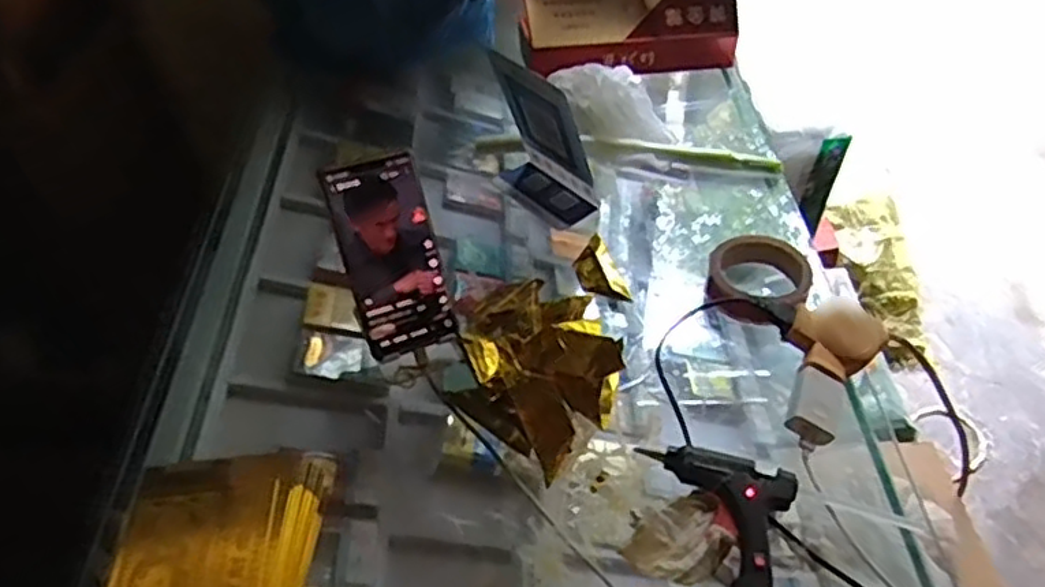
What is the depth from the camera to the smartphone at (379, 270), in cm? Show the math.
Edge pixels: (365, 162), (417, 350)
Actual size parallel to the image plane ≈ 15.7 cm
Size in pixels = sqrt((417 - 365)^2 + (350 - 162)^2) = 195 px
Focal length ≈ 810 px
Distance from the camera = focal length * actual size / size in pixels = 810 * 15.7 / 195 = 65.2 cm
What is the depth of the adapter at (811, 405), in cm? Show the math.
Edge pixels: (826, 373), (805, 443)
Actual size parallel to the image plane ≈ 6.0 cm
Size in pixels = sqrt((826 - 805)^2 + (443 - 373)^2) = 73 px
Distance from the camera = focal length * actual size / size in pixels = 810 * 6.0 / 73 = 66.6 cm
